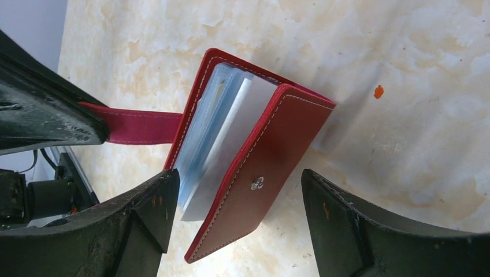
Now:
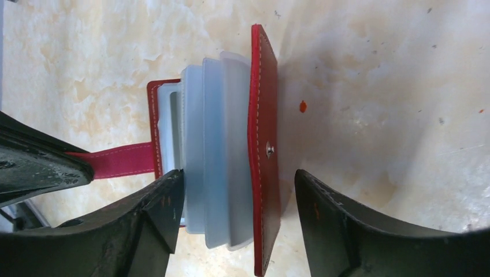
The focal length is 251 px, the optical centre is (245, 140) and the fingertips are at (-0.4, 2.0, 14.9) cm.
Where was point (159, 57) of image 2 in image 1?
[219, 24]
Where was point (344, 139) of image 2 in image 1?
[425, 134]
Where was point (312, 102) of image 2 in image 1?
[391, 88]
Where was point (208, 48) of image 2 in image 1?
[275, 17]
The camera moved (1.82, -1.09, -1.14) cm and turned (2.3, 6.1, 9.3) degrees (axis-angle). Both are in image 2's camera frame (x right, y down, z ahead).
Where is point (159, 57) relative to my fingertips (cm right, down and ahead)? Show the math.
In image 1: (219, 24)
Lens distortion: small
With the camera's turn undone = (219, 24) rotated by (-2.3, -6.1, -9.3) degrees = (175, 42)
Shift in x = 175 - 159 = 16 px
Pixels from centre = 175 - 245 = -70 px
Depth = (focal length * move right - pixels from centre * move ahead) / shift = (251 * 1.82 - (-70) * (-1.14)) / 16 = (456.82 - 79.8) / 16 = 377.02 / 16 = 23.6 cm
Right of the camera = (x - centre x) * depth / focal length = (159 - 245) * 23.6 / 251 = -8.1 cm
Down from the camera = (y - centre y) * depth / focal length = (57 - 140) * 23.6 / 251 = -7.8 cm
Offset = (right, down, depth) - fingertips = (-8.1, -7.8, 23.6) - (-0.4, 2.0, 14.9) = (-7.7, -9.8, 8.7) cm
Between the fingers? no
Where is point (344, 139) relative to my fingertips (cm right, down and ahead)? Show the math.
In image 1: (425, 134)
Lens distortion: small
With the camera's turn undone = (425, 134) rotated by (-2.3, -6.1, -9.3) degrees = (385, 119)
Shift in x = 385 - 344 = 41 px
Pixels from centre = 385 - 245 = 140 px
Depth = (focal length * move right - pixels from centre * move ahead) / shift = (251 * 1.82 - 140 * (-1.14)) / 41 = (456.82 - (-159.6)) / 41 = 616.42 / 41 = 15.0 cm
Right of the camera = (x - centre x) * depth / focal length = (344 - 245) * 15.0 / 251 = 5.9 cm
Down from the camera = (y - centre y) * depth / focal length = (139 - 140) * 15.0 / 251 = -0.1 cm
Offset = (right, down, depth) - fingertips = (5.9, -0.1, 15.0) - (-0.4, 2.0, 14.9) = (6.3, -2.1, 0.1) cm
Between the fingers? no
